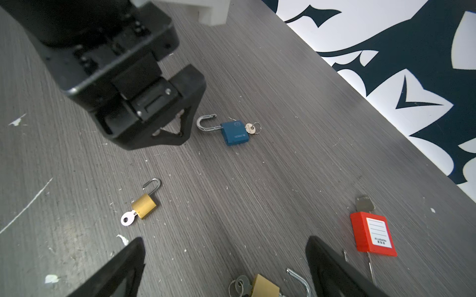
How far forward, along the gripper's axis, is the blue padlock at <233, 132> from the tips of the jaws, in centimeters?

About 18.0 centimeters.

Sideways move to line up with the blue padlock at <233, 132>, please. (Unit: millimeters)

Right by 12 millimeters.

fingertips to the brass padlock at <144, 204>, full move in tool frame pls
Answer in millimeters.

Left by 92 millimeters, down by 49 millimeters and forward by 83 millimeters.

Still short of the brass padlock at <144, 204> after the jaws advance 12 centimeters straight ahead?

No.

